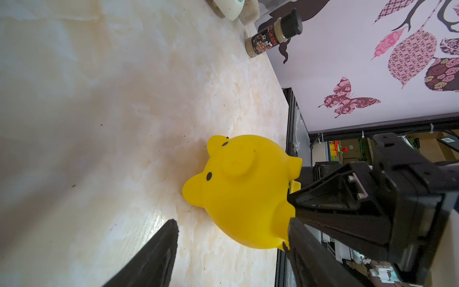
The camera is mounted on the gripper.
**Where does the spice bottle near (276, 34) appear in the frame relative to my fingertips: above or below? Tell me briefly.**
In the frame, the spice bottle near (276, 34) is above the fingertips.

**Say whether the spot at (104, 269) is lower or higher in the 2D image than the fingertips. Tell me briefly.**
In the 2D image, the spot at (104, 269) appears lower than the fingertips.

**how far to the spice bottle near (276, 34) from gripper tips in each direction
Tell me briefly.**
0.087 metres right, 0.114 metres up and 0.293 metres forward.

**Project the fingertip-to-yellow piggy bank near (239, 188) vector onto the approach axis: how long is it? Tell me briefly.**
Something like 0.044 metres.

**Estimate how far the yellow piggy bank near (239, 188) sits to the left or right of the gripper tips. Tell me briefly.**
Maybe 0.008 metres right.

